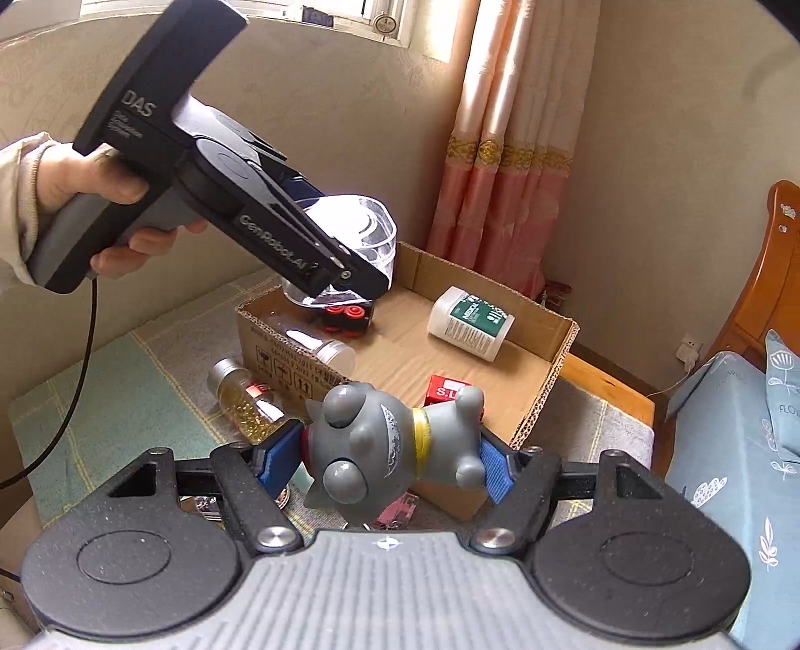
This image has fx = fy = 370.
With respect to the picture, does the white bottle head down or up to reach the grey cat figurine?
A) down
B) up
A)
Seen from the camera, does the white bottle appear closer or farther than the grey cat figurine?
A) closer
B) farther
B)
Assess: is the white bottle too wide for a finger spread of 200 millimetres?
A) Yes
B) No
B)
